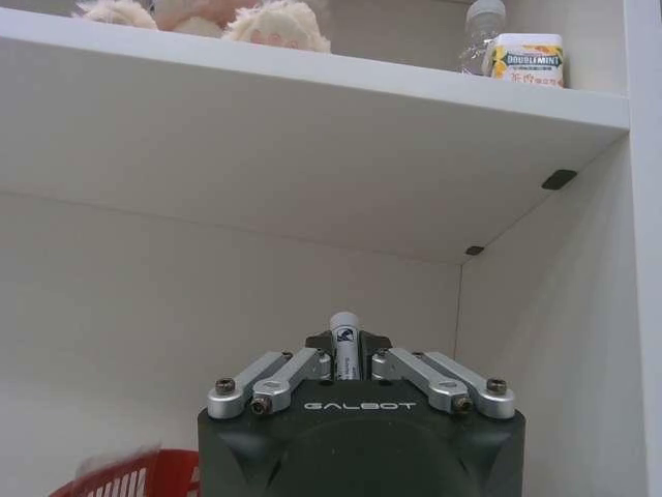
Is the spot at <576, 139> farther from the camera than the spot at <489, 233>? no
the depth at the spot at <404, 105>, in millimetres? 193
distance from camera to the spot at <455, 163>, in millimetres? 233
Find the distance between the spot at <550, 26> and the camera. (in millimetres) 286
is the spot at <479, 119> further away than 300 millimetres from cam no
